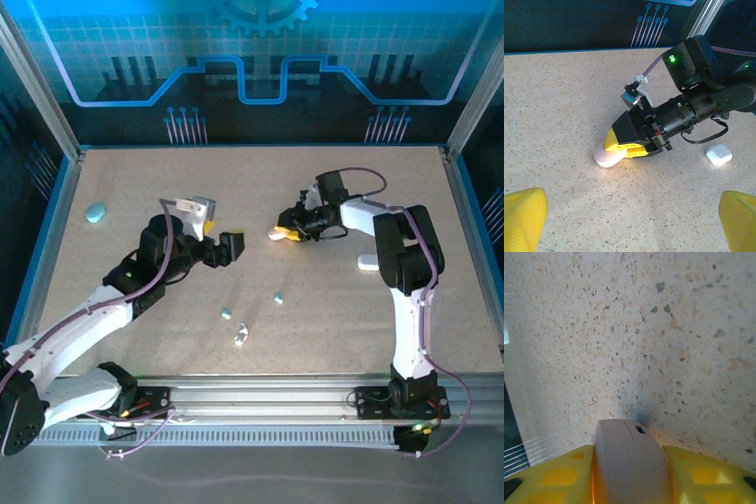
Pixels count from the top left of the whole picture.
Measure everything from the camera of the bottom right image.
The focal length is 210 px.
Answer this for the image: the spot at (516, 362) closer to the camera than the spot at (651, 468)?
1. No
2. Yes
1.

In three-dimensional space, how far apart are the spot at (651, 468) and the spot at (704, 371)?
1. 3.9 cm
2. 6.8 cm
3. 2.3 cm
1.

What distance separates the spot at (665, 297) from the spot at (705, 432)?
1. 5.4 cm
2. 9.1 cm
1.

Which has the larger distance to the camera, the spot at (569, 278) or the spot at (704, 371)?
1. the spot at (704, 371)
2. the spot at (569, 278)
2.

What's the depth of the spot at (732, 450) in this frame?
1. 3.1 cm
2. 4.8 cm
3. 7.3 cm
3.

Give me the direct distance from the spot at (569, 278) to the spot at (516, 362).
1. 27.2 cm
2. 7.2 cm
3. 14.0 cm
1.

